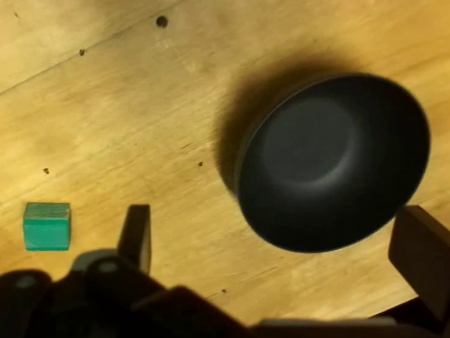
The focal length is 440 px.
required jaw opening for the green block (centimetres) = 4
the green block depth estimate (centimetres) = 42
